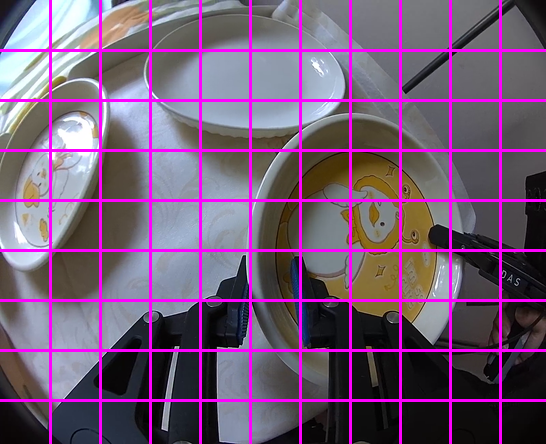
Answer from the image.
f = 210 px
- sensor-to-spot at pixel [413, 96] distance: 40 centimeters
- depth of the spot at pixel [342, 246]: 14 centimeters
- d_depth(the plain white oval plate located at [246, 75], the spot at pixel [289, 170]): 5 centimeters
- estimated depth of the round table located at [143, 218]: 12 centimeters
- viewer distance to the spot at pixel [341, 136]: 13 centimeters
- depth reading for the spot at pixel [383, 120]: 13 centimeters
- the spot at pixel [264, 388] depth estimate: 11 centimeters
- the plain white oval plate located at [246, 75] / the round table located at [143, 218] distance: 15 centimeters
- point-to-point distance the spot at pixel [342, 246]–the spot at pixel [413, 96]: 53 centimeters
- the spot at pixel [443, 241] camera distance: 14 centimeters
